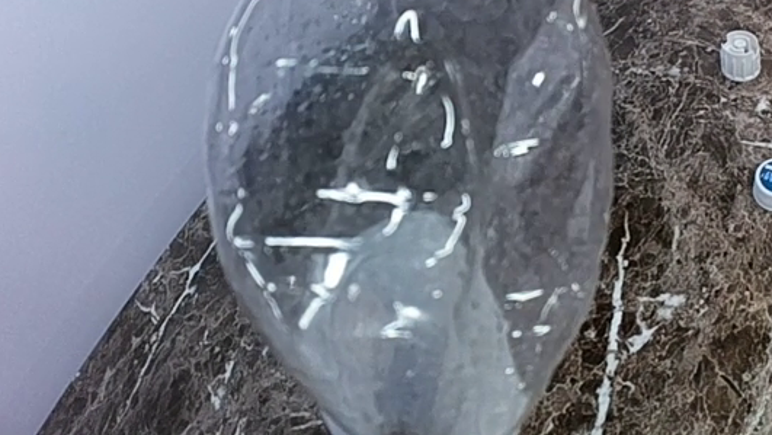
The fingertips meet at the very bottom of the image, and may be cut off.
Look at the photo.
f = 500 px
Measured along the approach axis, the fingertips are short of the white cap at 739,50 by 24.4 centimetres.
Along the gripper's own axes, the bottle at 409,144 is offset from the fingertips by 0.1 centimetres left, 6.6 centimetres up and 1.4 centimetres back.
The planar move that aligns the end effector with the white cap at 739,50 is 24.3 centimetres right and 3.4 centimetres up.
